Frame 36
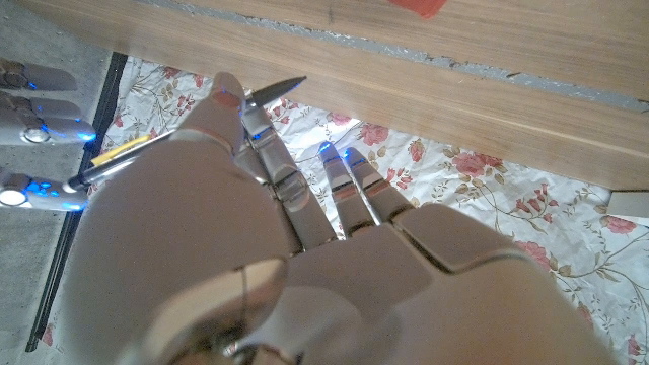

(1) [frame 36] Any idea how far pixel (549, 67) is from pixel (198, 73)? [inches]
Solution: About 26.2 in.
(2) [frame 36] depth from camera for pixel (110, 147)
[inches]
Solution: About 25.6 in.
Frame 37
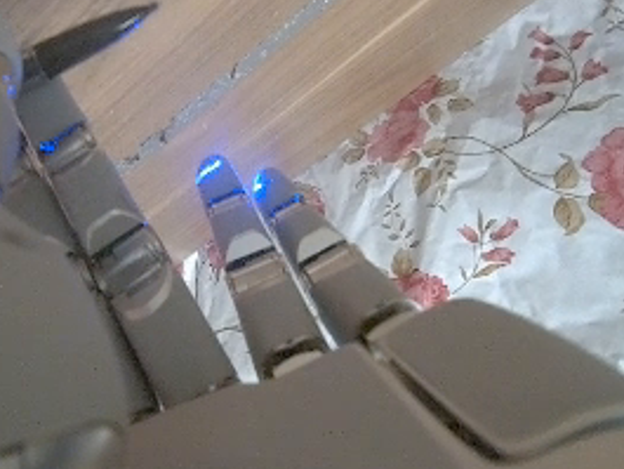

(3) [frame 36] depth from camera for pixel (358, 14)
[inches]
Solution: It's 8.7 in away.
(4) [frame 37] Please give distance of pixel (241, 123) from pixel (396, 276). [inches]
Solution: Just about 9.0 in.
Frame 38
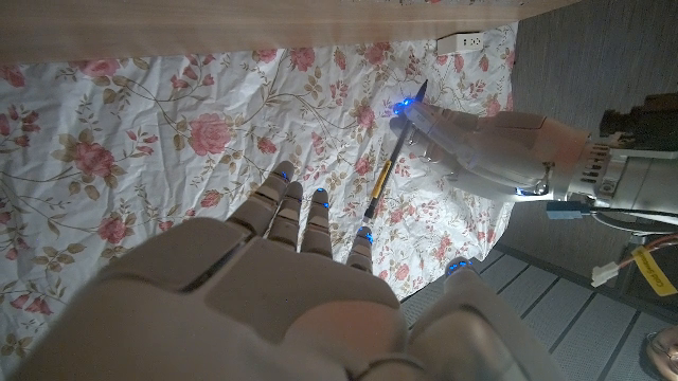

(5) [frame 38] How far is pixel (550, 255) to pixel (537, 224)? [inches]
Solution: They're about 10.1 in apart.
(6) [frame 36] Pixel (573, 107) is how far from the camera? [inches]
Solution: Close to 9.9 in.
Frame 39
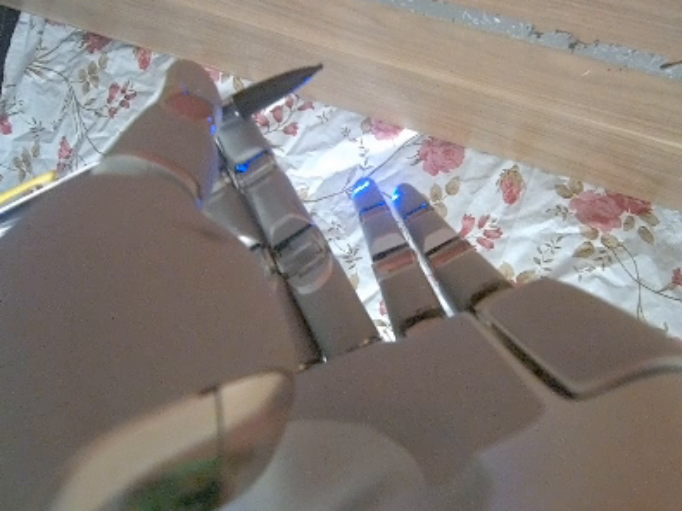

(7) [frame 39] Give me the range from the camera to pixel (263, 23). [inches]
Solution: I'd say 14.9 in.
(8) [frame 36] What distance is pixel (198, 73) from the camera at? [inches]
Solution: The camera is 23.0 in from pixel (198, 73).
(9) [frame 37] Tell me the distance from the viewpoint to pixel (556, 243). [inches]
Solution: Maybe 20.1 in.
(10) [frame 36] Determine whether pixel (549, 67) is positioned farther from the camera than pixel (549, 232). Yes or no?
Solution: no
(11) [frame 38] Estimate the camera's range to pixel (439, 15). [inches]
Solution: The depth is 18.8 in.
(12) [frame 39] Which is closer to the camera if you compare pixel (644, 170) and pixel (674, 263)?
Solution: That would be pixel (644, 170).
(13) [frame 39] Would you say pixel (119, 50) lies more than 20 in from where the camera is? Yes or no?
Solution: yes
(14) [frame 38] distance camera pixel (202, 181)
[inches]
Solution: Maybe 20.2 in.
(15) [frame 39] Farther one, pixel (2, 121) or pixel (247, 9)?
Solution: Looks like pixel (2, 121).
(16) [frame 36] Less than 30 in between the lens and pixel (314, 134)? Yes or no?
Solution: yes
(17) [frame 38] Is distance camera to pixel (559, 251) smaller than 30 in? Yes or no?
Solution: no
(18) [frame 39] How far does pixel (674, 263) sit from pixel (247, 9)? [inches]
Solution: I get 21.5 in.
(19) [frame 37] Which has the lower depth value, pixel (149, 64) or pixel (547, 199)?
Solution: Pixel (149, 64) is nearer.
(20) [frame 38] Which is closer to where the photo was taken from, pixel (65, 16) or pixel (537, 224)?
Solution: The closer one is pixel (65, 16).
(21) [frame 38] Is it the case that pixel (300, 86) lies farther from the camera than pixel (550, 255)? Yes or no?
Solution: no
